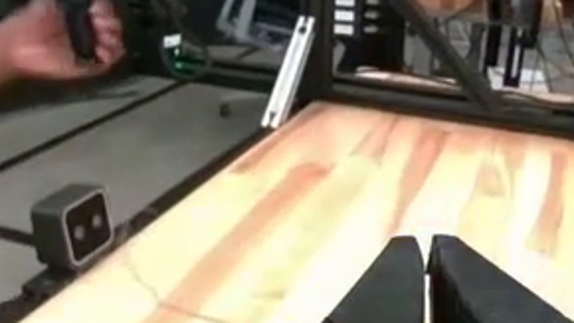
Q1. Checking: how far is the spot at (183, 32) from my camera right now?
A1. 930 mm

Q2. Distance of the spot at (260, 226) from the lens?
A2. 533 mm

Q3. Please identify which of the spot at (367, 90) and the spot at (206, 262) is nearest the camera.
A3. the spot at (206, 262)

